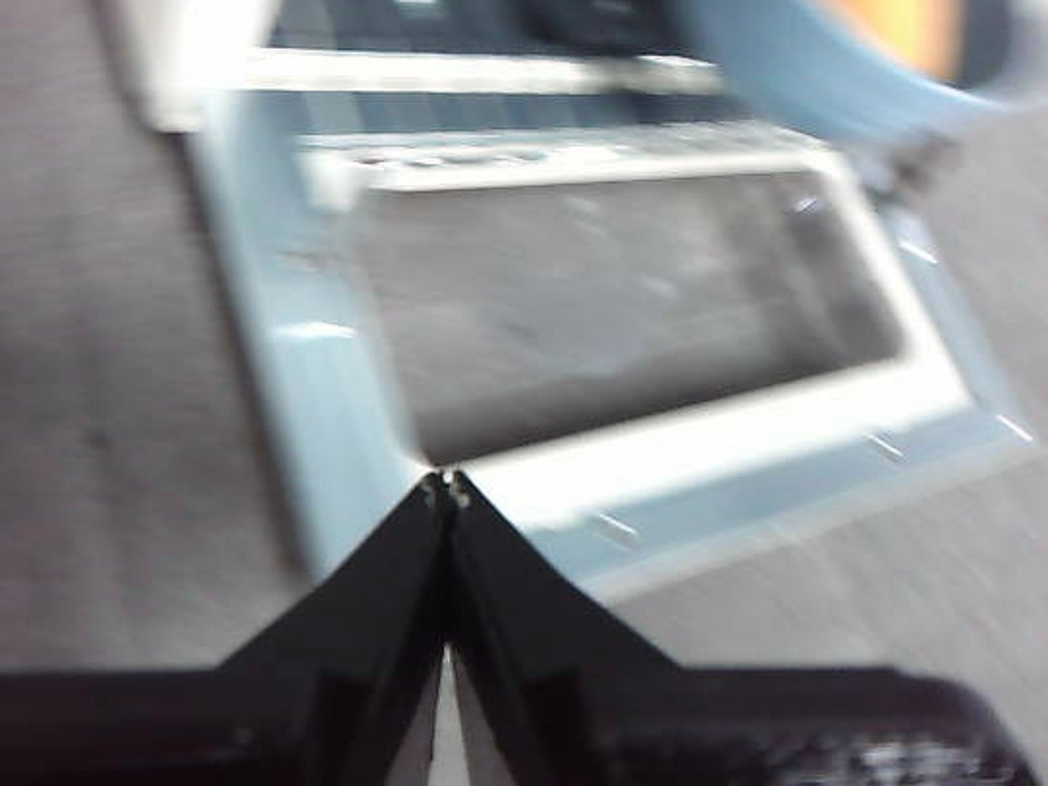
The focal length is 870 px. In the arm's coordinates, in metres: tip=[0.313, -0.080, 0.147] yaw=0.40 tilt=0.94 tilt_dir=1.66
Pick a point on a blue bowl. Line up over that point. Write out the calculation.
Blue bowl: pixel (788, 53)
Where the gripper would land: (253, 676)
Gap right in the image ≈ 0.132 m
Gap up in the image ≈ 0.179 m
Image right, in the arm's axes = (cos(yaw), sin(yaw)) = (cos(0.40), sin(0.40)) = (0.921, 0.389)
Image up, in the arm's axes = (-sin(yaw), cos(yaw)) = (-0.389, 0.921)
Move = gap right * image right + gap up * image up = 0.132 * (0.921, 0.389) + 0.179 * (-0.389, 0.921) = (0.052, 0.216) m
Goal = tip + move = (0.313, -0.080) + (0.052, 0.216) = (0.365, 0.136) m
Length of the move = sqrt(0.052^2 + 0.216^2) = 0.222 m
Lined up before the move (within 0.02 m)? 0.222 >= 0.02, so no
